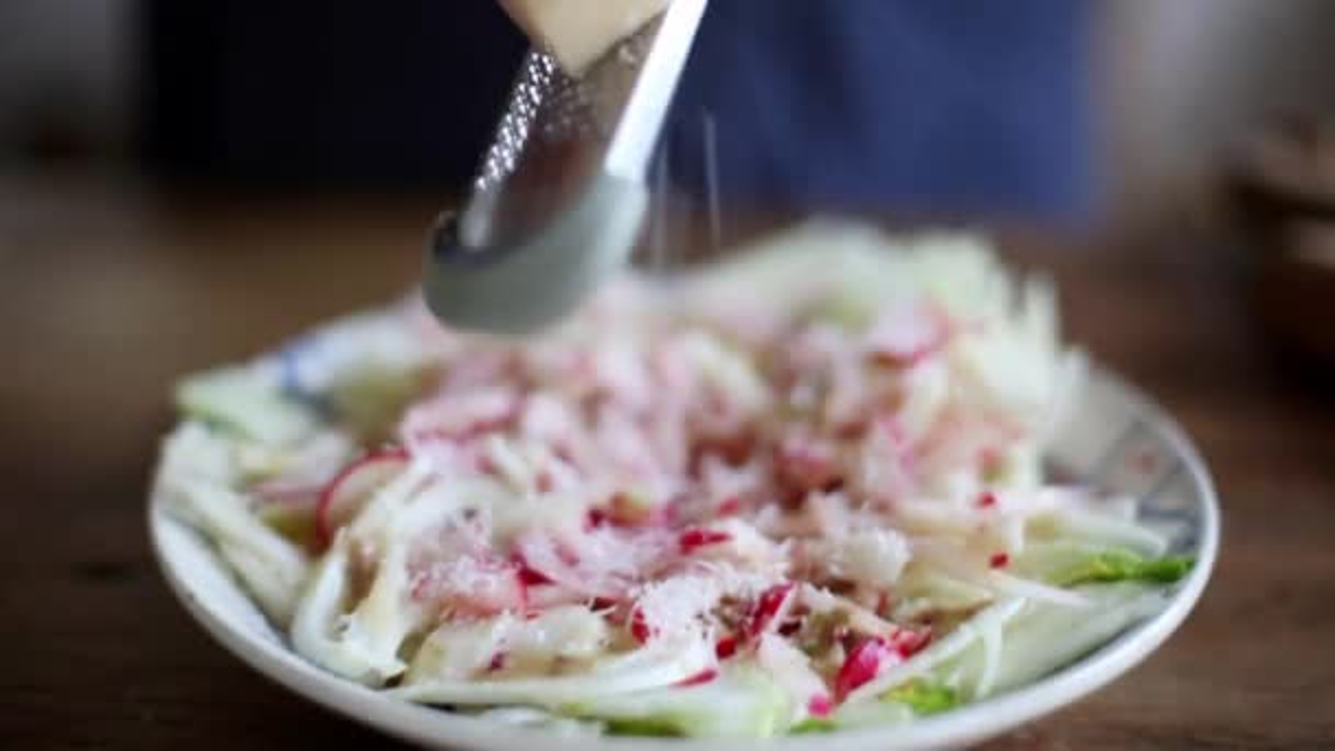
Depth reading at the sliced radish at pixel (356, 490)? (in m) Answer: Maybe 0.522 m.
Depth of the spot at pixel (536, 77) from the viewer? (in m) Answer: About 0.494 m from the camera.
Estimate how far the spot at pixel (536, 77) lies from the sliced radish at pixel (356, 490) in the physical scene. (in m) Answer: Straight line: 0.109 m.
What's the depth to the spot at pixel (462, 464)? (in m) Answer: The camera is 0.540 m from the spot at pixel (462, 464).
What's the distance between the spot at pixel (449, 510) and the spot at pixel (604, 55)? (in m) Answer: Straight line: 0.115 m.
